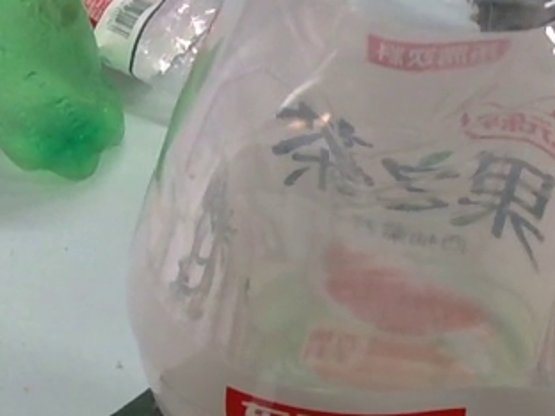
Say the depth of the small green bottle near [8, 31].
Options: 71 in | 39 in | 21 in | 12 in
12 in
Looking at this photo, is the point at [191, 322] or the point at [68, 168] farther from where the picture was taken?
Options: the point at [191, 322] | the point at [68, 168]
the point at [68, 168]
Need depth of the point at [182, 392] from the camera.
Options: 2 in | 7 in | 3 in
3 in
How far off is the point at [139, 367] from whoever took this picture?
Options: 13 in | 27 in
13 in
Report the depth value at the point at [89, 128].
Options: 8 in | 14 in | 25 in | 44 in
14 in
